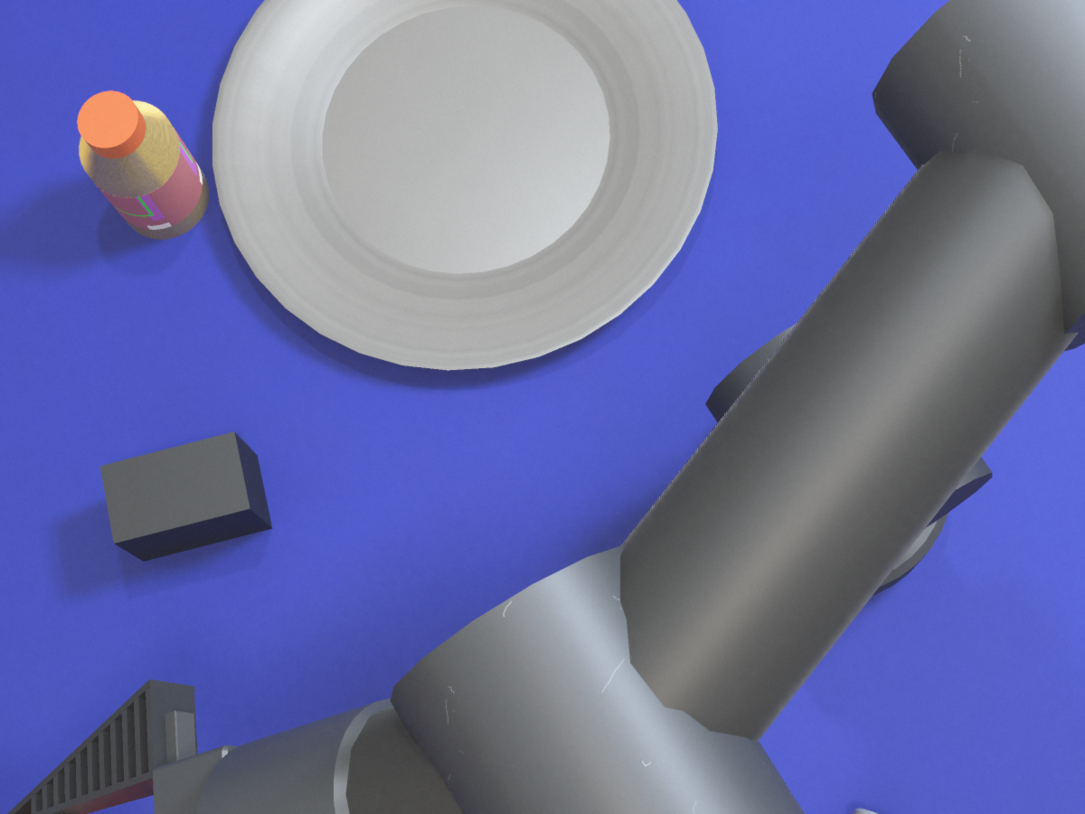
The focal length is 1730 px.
depth from camera for the plate at <463, 166>
Use a full sentence. Measured from the camera, the plate at <463, 166> is 92.1 cm away.
please estimate depth for the bottle at <141, 165>
Use a full sentence. The depth of the bottle at <141, 165> is 85.3 cm.
The block at <185, 496> — depth? Use a full sentence. The range from the camera to the block at <185, 496> is 83.6 cm.
Work out how far the point at <341, 39> is from the camera's viewpoint. Use a full sentence. The point at <341, 39> has a depth from the camera of 94.2 cm.
Compute the norm of the vector from the bottle at <141, 165> to the block at <185, 496>. Use a full sentence. The segment joining the bottle at <141, 165> and the block at <185, 496> has a length of 16.5 cm.
how far the point at <4, 766> from the plate at <463, 166>
Use a full sentence. Taking depth into account, the point at <4, 766> and the plate at <463, 166> are 38.6 cm apart.
Please determine whether the point at <754, 681> is closer to the camera than the point at <692, 51>. Write 1 for yes and 0 for no. 1
Find the distance between the point at <95, 800> and the camera. Use a full sentence. Relative to the camera, the point at <95, 800> sits at a depth of 63.6 cm.
